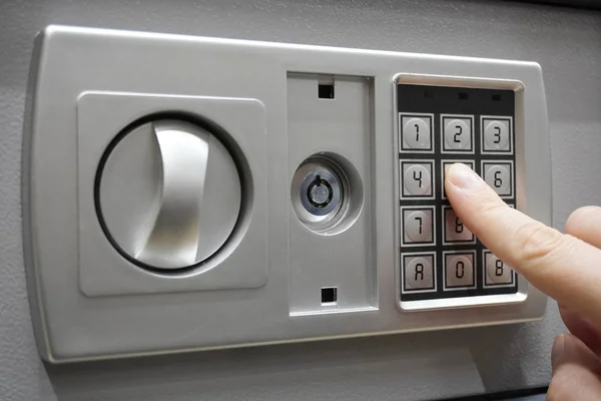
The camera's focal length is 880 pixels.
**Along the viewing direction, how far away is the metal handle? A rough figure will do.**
About 0.28 meters.

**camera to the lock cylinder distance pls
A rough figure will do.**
About 0.32 meters.

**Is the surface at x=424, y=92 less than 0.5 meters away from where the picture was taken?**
Yep.

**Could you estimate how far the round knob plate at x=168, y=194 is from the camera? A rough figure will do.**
About 0.28 meters.

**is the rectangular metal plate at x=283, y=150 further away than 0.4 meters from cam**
Nope.

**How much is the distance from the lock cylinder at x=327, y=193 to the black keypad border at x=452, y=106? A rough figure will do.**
About 0.06 meters.

